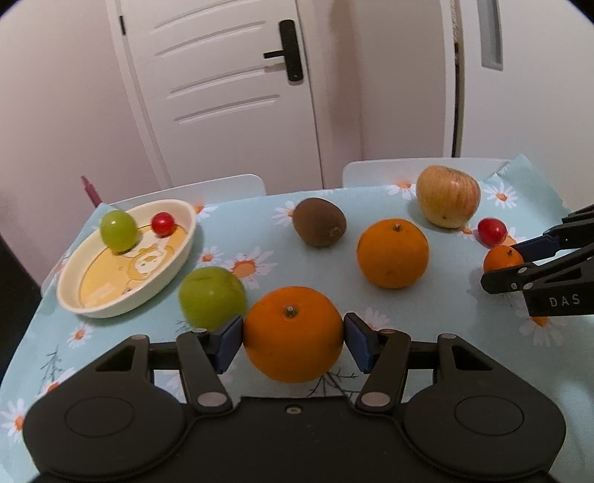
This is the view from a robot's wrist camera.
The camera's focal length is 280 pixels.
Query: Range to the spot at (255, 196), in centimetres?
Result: 36.3 centimetres
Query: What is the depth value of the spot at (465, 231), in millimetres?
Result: 259 millimetres
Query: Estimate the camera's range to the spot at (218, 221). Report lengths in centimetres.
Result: 33.9 centimetres
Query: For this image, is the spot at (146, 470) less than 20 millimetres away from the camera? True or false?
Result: false
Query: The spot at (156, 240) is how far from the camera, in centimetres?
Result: 32.2 centimetres
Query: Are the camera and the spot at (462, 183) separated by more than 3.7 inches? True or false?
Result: true
